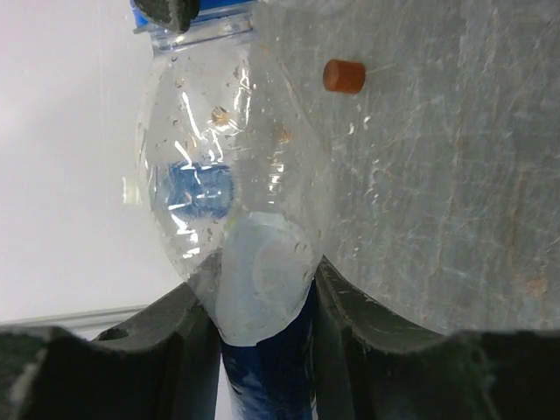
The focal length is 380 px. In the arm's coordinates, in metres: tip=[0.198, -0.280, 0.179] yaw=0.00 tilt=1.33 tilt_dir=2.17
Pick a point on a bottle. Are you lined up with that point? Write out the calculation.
Bottle: pixel (234, 162)
Going straight down, the gripper lands at: (532, 247)
Offset right in the image ≈ 0.055 m (measured in the arm's xy plane; from this camera angle, the point appears left of the landing spot)
Offset up in the image ≈ 0.027 m
Image right, in the arm's axes = (cos(yaw), sin(yaw)) = (cos(0.00), sin(0.00)) = (1.000, 0.000)
Image up, in the arm's axes = (-sin(yaw), cos(yaw)) = (0.000, 1.000)
Move = offset right × image right + offset up × image up = 0.055 × (1.000, 0.000) + 0.027 × (0.000, 1.000) = (0.055, 0.027) m
New position = tip + move = (0.198, -0.280) + (0.055, 0.027) = (0.253, -0.253) m
Distance to move = √(0.055² + 0.027²) = 0.061 m
Lined up (within 0.02 m)? 0.061 ≥ 0.02, so no
